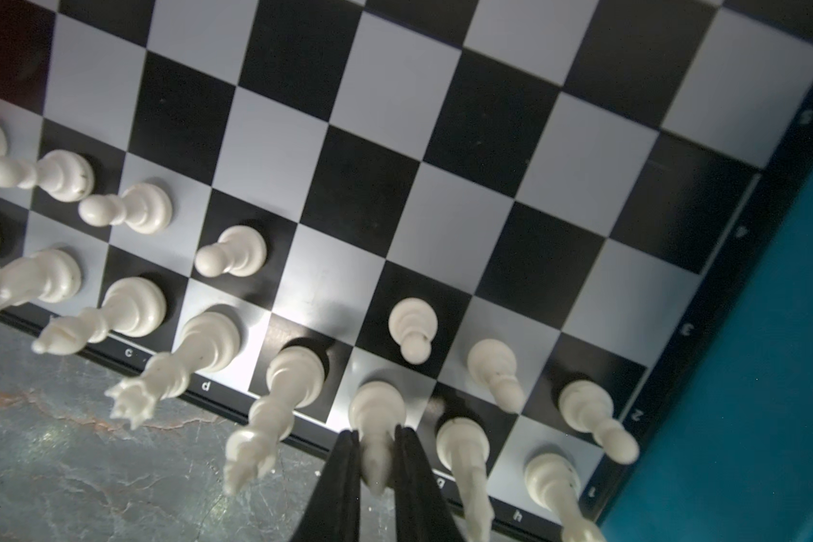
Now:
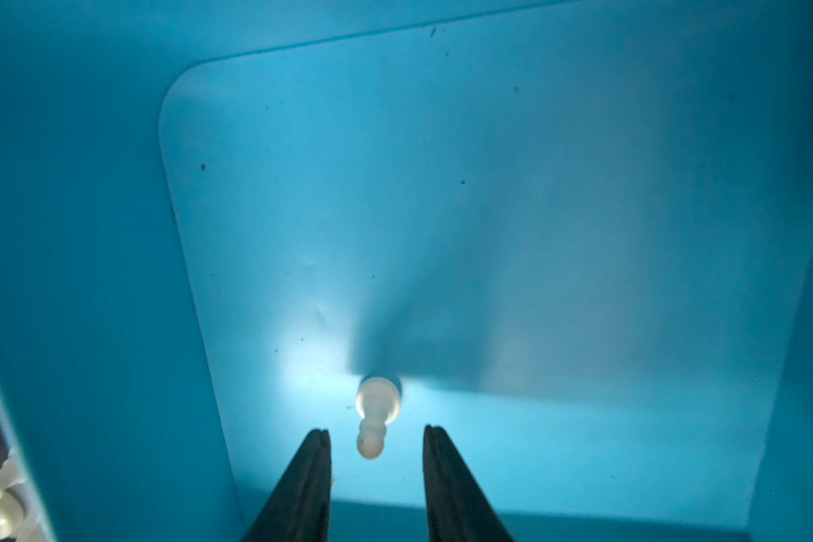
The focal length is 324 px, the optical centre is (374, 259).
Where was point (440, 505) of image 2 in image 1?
on the gripper
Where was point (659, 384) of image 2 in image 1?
out of view
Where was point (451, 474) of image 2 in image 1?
on the gripper
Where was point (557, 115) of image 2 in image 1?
out of view
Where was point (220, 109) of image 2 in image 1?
out of view
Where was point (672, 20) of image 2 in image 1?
out of view
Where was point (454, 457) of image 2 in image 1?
on the gripper
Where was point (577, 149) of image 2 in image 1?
out of view
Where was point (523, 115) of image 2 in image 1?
out of view
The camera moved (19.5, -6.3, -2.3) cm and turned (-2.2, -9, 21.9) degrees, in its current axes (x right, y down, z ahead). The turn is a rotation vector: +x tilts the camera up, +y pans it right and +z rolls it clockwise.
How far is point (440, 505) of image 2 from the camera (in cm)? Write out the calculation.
Match in image 1: it moves with the camera, so can't triangulate
Estimated depth ≈ 7.4 cm
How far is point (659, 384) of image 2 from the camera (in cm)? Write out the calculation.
Match in image 1: out of view, so can't triangulate
Estimated depth ≈ 9.9 cm
